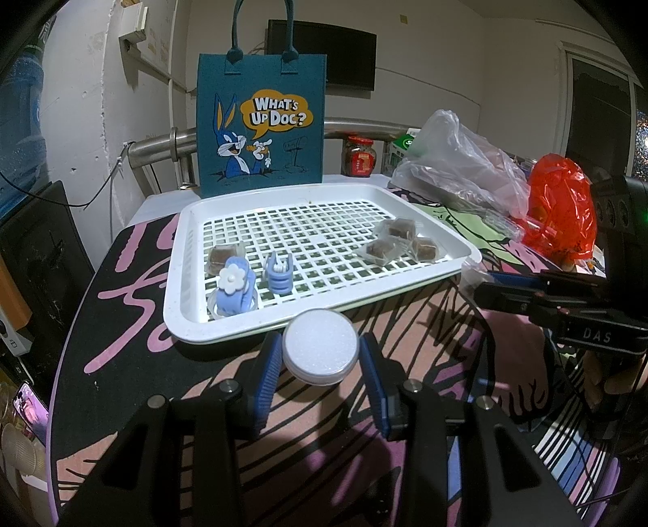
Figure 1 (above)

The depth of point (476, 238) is 0.35 m.
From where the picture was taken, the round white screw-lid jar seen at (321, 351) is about 0.11 m away.
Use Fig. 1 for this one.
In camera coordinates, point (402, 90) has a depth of 1.50 m.
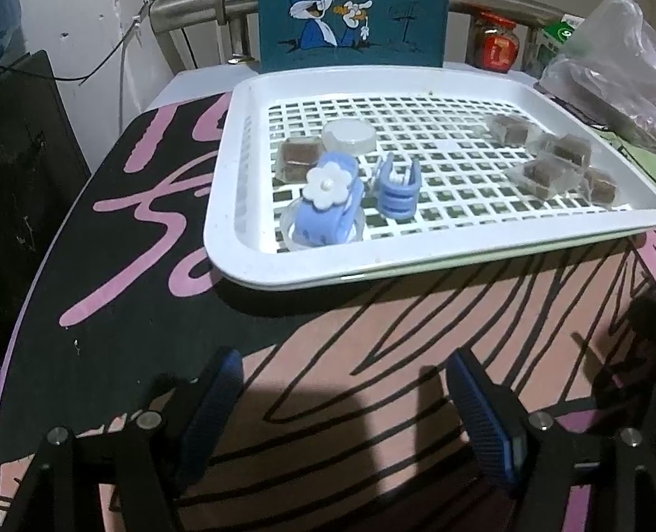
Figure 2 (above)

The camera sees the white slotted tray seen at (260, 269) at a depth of 0.13 m.
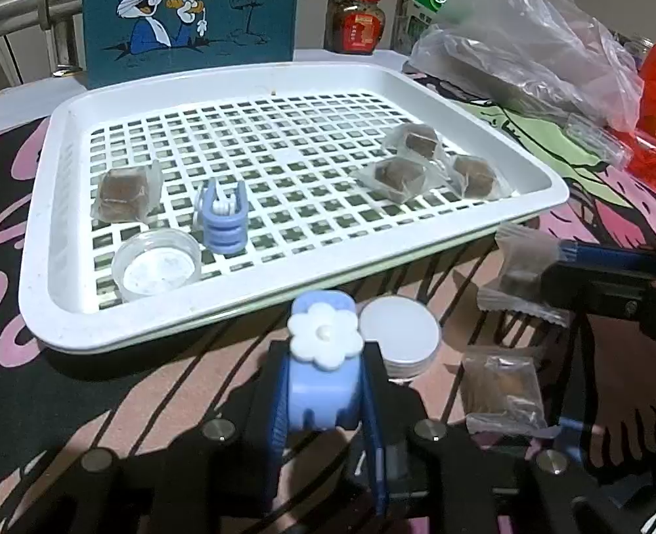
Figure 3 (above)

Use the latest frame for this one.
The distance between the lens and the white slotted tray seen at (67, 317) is 0.12 m.
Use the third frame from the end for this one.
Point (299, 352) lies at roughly 0.11 m from the camera.
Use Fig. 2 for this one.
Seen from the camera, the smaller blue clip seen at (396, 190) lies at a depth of 0.17 m.
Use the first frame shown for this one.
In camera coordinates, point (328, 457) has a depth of 0.11 m.
